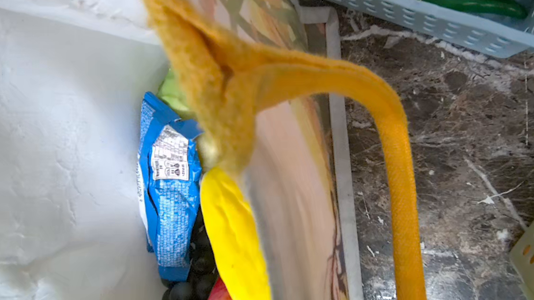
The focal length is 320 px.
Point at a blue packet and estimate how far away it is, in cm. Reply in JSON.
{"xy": [167, 151], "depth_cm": 21.2}
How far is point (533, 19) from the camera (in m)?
0.211
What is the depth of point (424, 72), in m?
0.258
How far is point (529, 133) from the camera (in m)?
0.240
